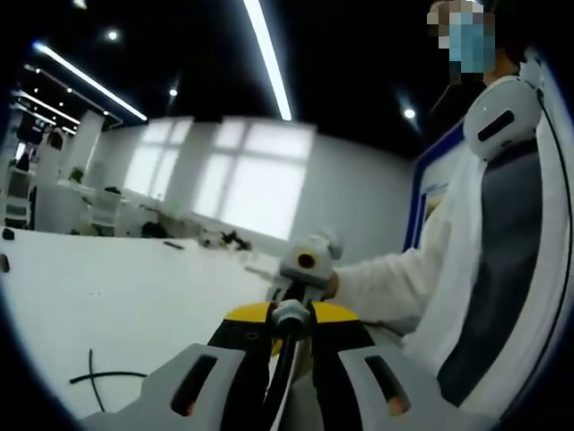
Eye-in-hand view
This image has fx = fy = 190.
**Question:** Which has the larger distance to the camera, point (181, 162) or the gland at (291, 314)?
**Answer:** point (181, 162)

